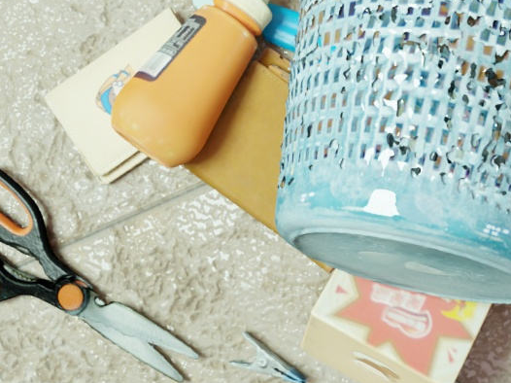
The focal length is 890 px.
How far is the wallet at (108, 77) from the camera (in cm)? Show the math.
Opposite edges: (53, 114), (181, 23)
Actual span ≈ 11.4 cm
Span in pixels = √((181 − 53)² + (114 − 23)²) = 157 px
Distance = focal length × actual span ÷ span in pixels = 890 × 11.4 ÷ 157 = 64.6 cm
